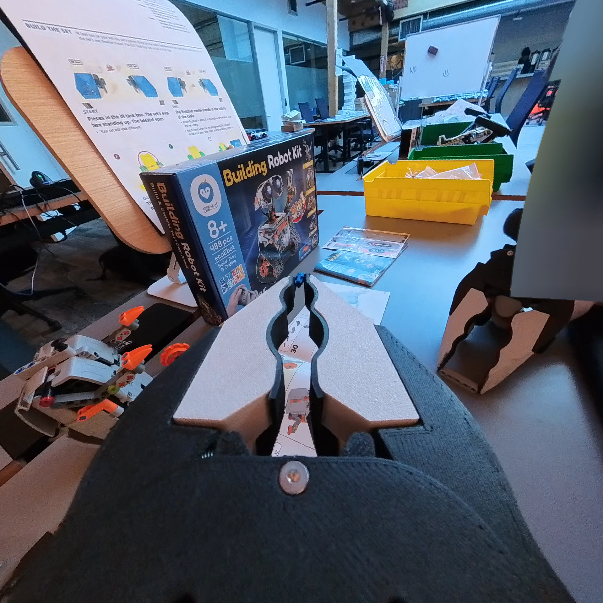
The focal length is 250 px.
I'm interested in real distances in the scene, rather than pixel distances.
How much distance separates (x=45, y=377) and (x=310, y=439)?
0.23 meters

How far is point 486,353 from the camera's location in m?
0.31

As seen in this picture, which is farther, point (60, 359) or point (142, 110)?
point (142, 110)

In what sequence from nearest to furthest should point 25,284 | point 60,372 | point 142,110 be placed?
1. point 60,372
2. point 142,110
3. point 25,284

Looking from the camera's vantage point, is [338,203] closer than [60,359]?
No

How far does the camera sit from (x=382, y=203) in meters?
0.67

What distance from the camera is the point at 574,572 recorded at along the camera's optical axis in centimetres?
16.8

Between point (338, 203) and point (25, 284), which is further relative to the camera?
point (25, 284)

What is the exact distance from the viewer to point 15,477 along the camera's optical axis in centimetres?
25.3

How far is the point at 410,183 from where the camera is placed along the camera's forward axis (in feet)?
1.98

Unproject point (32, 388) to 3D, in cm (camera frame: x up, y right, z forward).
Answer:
(-6.5, -20.0, 18.8)

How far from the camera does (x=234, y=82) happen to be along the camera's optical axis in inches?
193.11

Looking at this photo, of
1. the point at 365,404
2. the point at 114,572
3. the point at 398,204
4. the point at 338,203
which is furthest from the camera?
the point at 338,203

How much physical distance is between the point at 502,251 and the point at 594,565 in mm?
262

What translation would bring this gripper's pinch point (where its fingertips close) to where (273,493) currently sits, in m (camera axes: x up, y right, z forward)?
(-0.051, -0.005, -0.105)

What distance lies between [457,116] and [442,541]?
200.5cm

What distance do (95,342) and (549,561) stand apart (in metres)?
0.40

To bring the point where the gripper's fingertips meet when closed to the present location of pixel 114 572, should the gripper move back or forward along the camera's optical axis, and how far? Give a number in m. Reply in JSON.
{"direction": "back", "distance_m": 0.113}

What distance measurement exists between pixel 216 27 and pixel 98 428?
6.55 m

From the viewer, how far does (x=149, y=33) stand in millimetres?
363

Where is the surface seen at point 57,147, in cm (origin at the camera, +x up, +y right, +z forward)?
(16.6, -26.3, 27.2)

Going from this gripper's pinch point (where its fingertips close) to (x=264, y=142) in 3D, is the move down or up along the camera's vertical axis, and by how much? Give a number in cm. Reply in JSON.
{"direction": "up", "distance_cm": 24.2}

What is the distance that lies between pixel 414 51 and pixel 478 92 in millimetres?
889

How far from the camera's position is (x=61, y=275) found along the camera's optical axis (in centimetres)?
225.9

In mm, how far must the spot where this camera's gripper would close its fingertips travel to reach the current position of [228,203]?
225

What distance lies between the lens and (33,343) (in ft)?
4.97

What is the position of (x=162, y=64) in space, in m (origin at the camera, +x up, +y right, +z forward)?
(0.349, -0.205, 0.372)
